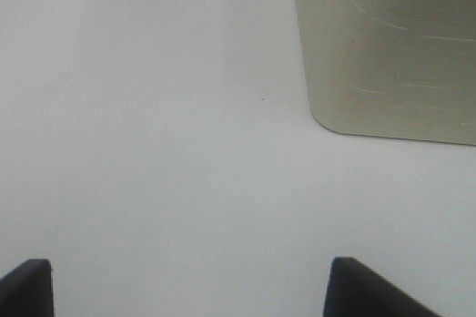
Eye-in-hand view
What is the fingertip distance to the beige bin at (x=390, y=37), in cm? Leave out the unit.
28.0
